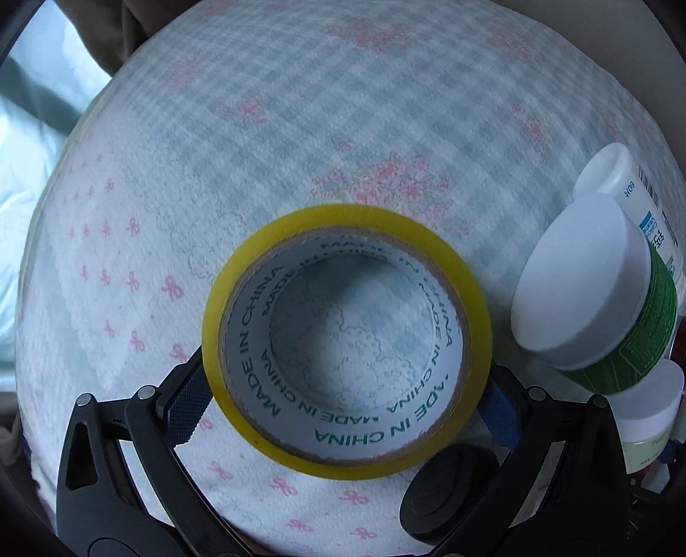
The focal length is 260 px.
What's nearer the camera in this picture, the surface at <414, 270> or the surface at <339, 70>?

surface at <414, 270>

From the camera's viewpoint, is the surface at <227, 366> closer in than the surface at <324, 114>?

Yes

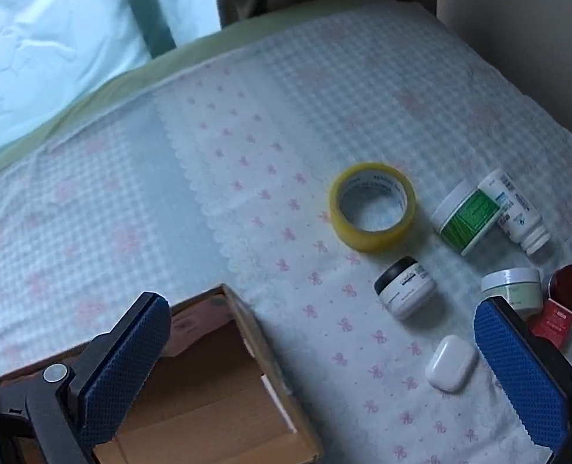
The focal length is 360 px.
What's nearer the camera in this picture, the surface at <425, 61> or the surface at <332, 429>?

surface at <332, 429>

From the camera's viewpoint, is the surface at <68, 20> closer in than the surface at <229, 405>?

No

